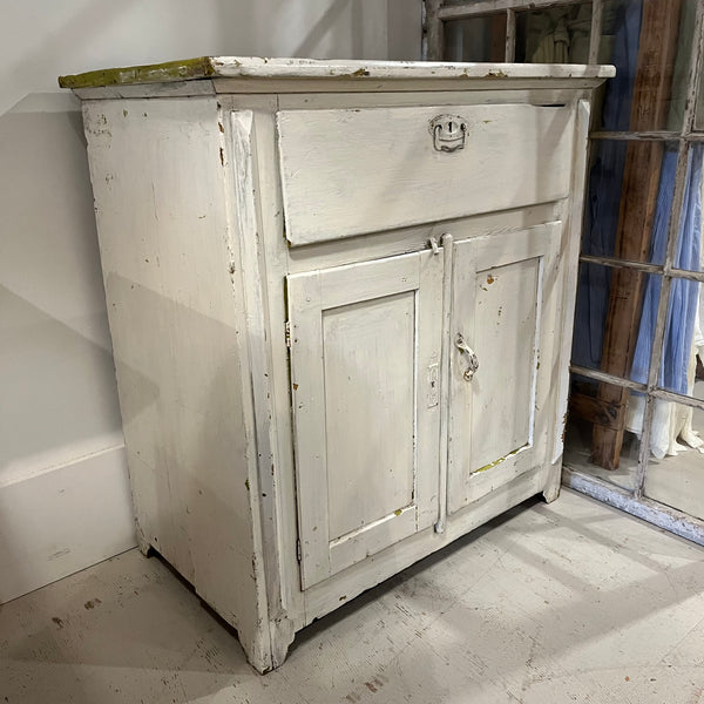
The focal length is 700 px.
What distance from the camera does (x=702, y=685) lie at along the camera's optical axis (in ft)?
4.01

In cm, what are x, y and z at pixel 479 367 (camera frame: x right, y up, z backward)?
(26, -3, -143)

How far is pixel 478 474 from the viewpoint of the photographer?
4.95ft

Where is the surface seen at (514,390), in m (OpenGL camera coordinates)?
(0.36, -0.08, -1.54)

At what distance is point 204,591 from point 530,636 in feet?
2.09

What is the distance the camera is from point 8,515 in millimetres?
1433

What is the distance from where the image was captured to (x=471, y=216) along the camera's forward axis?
4.31 ft

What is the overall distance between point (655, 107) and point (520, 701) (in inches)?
48.1

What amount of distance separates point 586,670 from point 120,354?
1079 mm

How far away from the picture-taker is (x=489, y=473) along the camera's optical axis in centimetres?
154

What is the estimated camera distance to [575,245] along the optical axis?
157 centimetres

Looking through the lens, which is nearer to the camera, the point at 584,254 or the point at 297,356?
the point at 297,356

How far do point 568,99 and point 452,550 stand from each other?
100cm

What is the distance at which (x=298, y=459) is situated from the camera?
1178mm

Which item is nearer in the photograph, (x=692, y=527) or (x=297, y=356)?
(x=297, y=356)

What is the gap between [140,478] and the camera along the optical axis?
152 cm

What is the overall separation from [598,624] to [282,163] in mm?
1058

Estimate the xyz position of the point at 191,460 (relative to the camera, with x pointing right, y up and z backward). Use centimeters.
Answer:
(-30, -20, -130)

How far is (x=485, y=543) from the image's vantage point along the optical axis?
163 centimetres

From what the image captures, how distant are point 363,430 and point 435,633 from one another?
0.44m

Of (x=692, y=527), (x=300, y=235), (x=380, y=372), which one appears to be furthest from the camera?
(x=692, y=527)

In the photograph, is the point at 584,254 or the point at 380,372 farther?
the point at 584,254

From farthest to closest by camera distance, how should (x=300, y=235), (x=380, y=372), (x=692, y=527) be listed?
(x=692, y=527), (x=380, y=372), (x=300, y=235)
